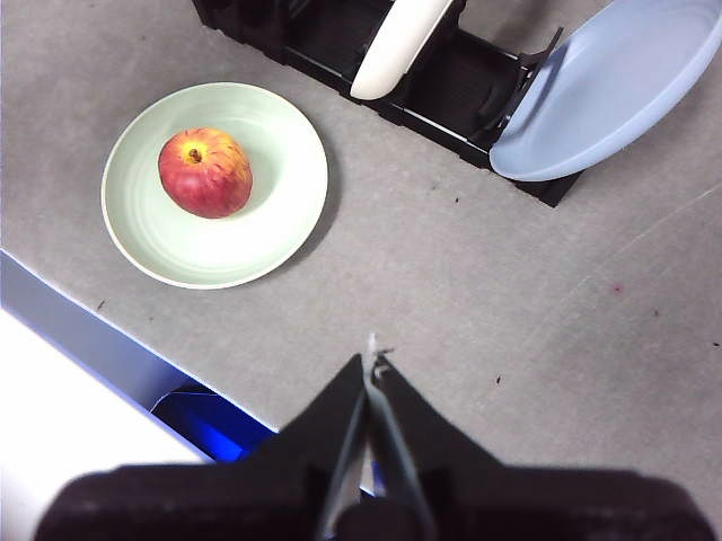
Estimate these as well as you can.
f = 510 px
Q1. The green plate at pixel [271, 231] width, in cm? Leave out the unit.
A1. 19

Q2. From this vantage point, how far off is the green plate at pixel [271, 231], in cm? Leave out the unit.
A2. 45

